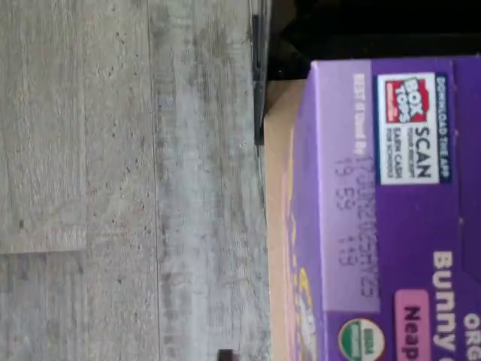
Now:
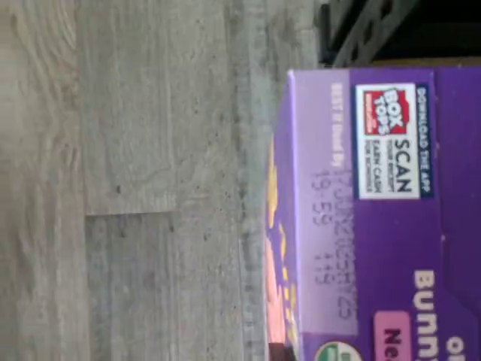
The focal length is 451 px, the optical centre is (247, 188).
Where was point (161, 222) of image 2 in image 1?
[69, 262]
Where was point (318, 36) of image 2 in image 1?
[251, 50]
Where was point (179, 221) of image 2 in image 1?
[89, 261]
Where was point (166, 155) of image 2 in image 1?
[77, 184]
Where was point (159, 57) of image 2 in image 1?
[73, 73]
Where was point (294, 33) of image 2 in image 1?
[226, 47]
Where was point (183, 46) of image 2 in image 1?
[100, 61]
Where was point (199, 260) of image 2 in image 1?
[112, 306]
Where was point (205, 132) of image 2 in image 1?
[123, 158]
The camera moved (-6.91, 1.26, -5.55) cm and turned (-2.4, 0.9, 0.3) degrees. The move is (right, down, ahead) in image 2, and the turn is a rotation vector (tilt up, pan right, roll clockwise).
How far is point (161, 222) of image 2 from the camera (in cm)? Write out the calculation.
Match in image 1: (69, 262)
Lens distortion: small
Without the rotation = (69, 262) rotated by (2.4, -0.9, -0.3) degrees = (62, 244)
Shift in x = 62 - 161 = -99 px
Pixels from centre = 62 - 247 = -185 px
Depth = (focal length × move right - pixels from centre × move ahead) / shift = (451 × (-6.91) - (-185) × (-5.55)) / (-99) = (-3116.41 - 1026.75) / (-99) = -4143.16 / (-99) = 41.9 cm
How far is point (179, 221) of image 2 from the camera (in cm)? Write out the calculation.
Match in image 1: (89, 261)
Lens distortion: small
Without the rotation = (89, 261) rotated by (2.4, -0.9, -0.3) degrees = (82, 243)
Shift in x = 82 - 179 = -97 px
Pixels from centre = 82 - 247 = -165 px
Depth = (focal length × move right - pixels from centre × move ahead) / shift = (451 × (-6.91) - (-165) × (-5.55)) / (-97) = (-3116.41 - 915.75) / (-97) = -4032.16 / (-97) = 41.6 cm
